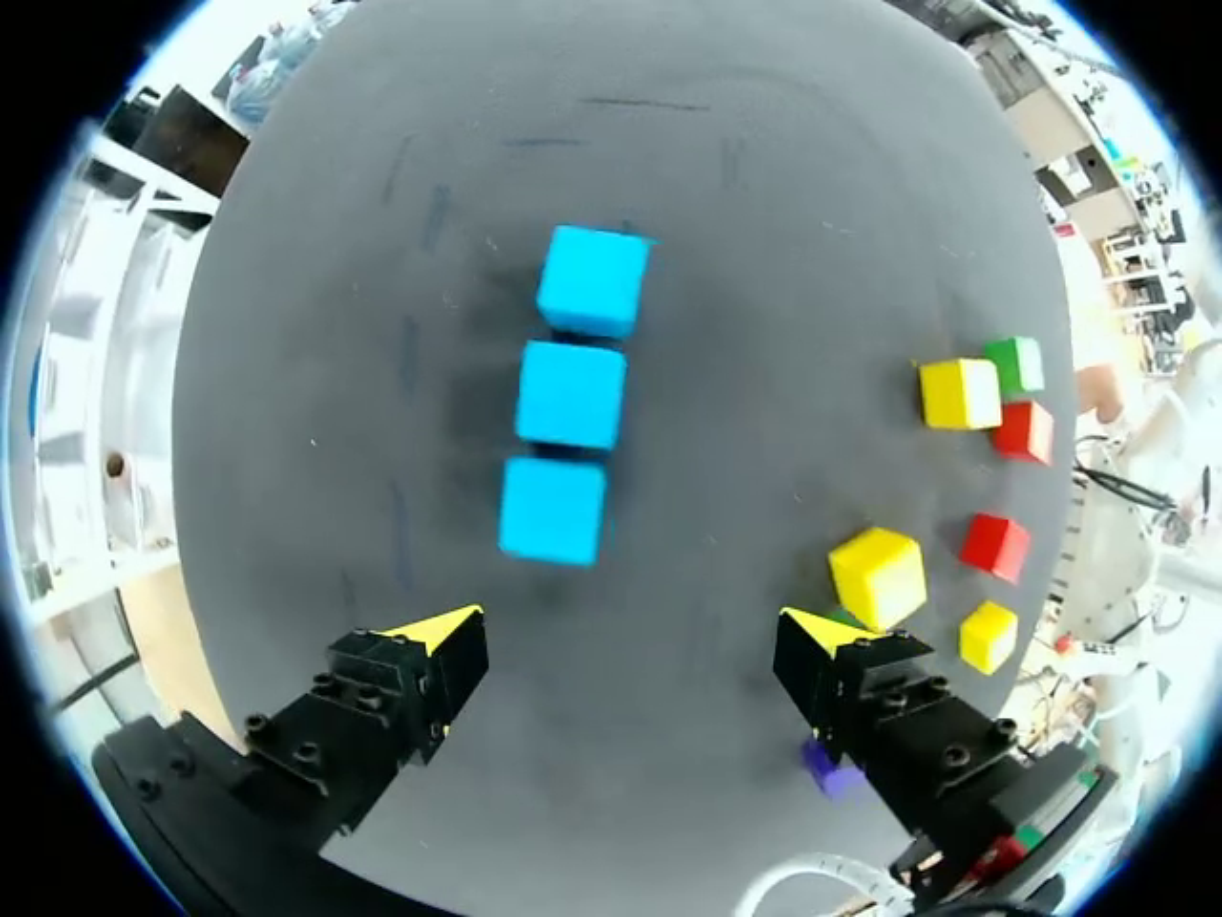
Question: How wide do my fingers need to spread to hold the blue cubes in inches?
Answer: 1.2 inches or so.

